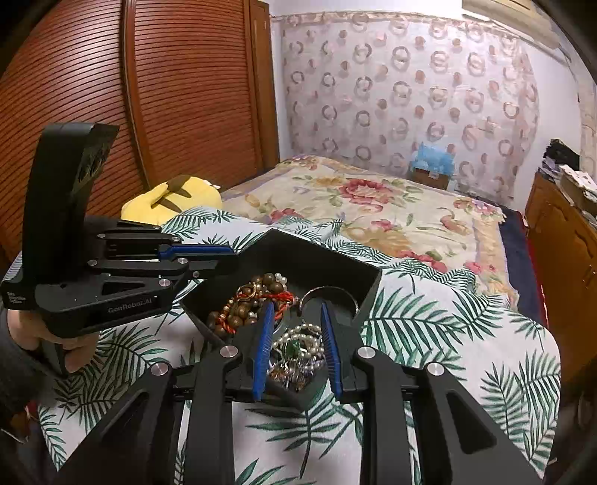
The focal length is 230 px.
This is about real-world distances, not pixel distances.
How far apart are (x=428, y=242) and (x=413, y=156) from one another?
1301 millimetres

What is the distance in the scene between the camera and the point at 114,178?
2.102ft

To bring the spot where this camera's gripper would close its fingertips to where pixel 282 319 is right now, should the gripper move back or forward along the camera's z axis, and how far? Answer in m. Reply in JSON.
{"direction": "forward", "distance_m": 0.072}

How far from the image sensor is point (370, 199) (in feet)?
3.32

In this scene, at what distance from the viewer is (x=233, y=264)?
173 millimetres

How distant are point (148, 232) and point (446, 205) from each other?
3.901 feet

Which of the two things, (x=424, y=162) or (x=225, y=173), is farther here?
(x=424, y=162)

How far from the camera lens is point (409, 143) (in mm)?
1600

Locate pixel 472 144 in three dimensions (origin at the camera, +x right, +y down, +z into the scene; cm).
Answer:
(139.5, -85.3, 127.9)

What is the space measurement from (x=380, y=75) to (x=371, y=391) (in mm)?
2066

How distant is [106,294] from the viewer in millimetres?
89

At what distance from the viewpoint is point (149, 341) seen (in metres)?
0.20

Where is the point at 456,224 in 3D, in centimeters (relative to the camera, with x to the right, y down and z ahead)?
(69.6, -12.0, 82.8)

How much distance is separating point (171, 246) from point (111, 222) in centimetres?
6.3

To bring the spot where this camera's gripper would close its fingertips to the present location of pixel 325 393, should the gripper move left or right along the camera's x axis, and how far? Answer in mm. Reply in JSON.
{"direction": "right", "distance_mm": 23}

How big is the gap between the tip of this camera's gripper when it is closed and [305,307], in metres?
0.10

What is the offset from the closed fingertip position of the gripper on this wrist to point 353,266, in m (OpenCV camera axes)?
(0.050, -0.023, 0.075)

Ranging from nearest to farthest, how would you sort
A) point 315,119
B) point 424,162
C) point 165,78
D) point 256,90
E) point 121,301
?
1. point 121,301
2. point 165,78
3. point 256,90
4. point 424,162
5. point 315,119

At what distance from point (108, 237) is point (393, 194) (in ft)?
3.75

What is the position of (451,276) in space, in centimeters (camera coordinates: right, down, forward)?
(40.3, 6.5, 50.0)

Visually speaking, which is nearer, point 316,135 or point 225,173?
point 225,173

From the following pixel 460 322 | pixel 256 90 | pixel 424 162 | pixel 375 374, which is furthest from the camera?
pixel 424 162

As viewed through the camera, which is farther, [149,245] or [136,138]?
[136,138]

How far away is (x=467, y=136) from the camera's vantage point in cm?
127.2

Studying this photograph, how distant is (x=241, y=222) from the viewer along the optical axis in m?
0.37

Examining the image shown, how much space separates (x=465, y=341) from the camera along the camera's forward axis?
173mm

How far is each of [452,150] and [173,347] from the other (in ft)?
6.77
